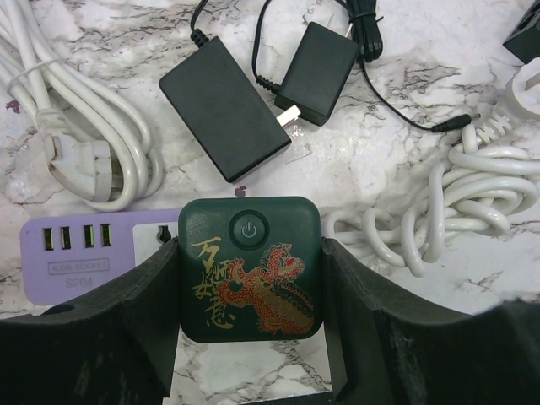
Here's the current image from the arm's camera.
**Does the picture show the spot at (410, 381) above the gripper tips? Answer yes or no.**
No.

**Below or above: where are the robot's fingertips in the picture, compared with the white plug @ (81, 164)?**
Below.

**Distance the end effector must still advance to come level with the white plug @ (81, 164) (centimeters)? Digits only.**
4.8

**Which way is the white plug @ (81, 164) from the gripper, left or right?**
left

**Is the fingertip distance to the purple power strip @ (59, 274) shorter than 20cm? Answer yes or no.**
Yes.

